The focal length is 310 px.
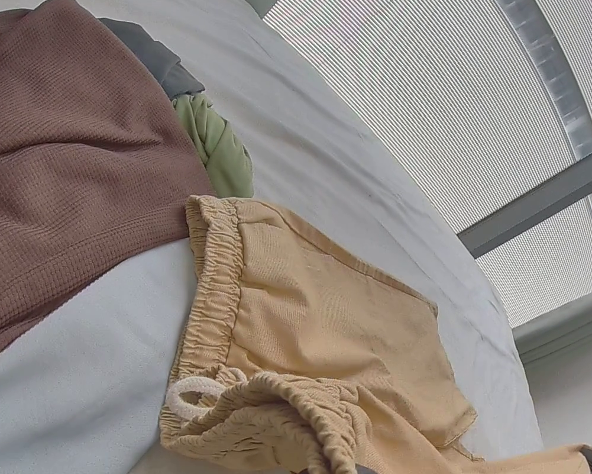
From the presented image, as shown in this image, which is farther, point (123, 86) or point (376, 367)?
point (376, 367)

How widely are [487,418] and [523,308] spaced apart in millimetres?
1421

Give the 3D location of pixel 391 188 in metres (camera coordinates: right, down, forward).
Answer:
(0.246, -0.133, 0.795)

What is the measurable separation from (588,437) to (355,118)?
210.2 cm

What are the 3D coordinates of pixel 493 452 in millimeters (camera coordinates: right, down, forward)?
(368, 387, 404)

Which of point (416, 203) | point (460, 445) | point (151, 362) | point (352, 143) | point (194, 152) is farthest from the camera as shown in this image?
point (416, 203)

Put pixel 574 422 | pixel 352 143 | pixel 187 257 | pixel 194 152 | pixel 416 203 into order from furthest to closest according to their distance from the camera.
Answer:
pixel 574 422 → pixel 416 203 → pixel 352 143 → pixel 194 152 → pixel 187 257

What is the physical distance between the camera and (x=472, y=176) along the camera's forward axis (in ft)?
4.21

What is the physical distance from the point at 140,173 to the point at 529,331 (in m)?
2.00

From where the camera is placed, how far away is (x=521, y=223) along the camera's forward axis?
1.24 metres

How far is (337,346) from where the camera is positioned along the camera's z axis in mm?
249

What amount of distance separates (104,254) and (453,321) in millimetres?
661

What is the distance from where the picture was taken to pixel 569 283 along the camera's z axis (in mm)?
1342

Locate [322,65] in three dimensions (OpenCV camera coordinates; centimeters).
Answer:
(8.6, -64.8, 111.9)

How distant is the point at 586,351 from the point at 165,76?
2407mm

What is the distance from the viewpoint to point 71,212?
15.4 cm

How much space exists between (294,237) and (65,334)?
0.22 m

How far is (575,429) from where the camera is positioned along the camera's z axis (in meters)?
1.12

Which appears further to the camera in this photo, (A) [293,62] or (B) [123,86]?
(A) [293,62]

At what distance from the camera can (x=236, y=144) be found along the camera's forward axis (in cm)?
30.2

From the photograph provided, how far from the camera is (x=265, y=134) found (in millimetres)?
449

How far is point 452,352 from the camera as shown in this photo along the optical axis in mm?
505

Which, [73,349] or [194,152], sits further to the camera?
[194,152]
